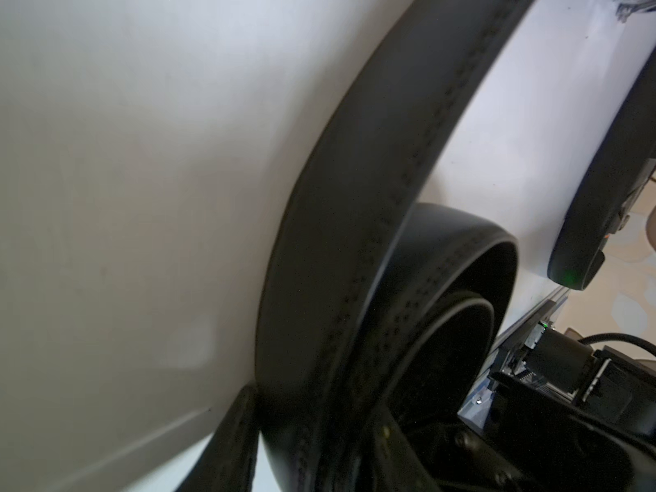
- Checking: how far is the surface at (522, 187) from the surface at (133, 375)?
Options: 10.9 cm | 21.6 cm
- 21.6 cm
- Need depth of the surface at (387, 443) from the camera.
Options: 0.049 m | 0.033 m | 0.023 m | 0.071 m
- 0.071 m
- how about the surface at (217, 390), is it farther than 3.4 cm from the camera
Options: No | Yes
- Yes
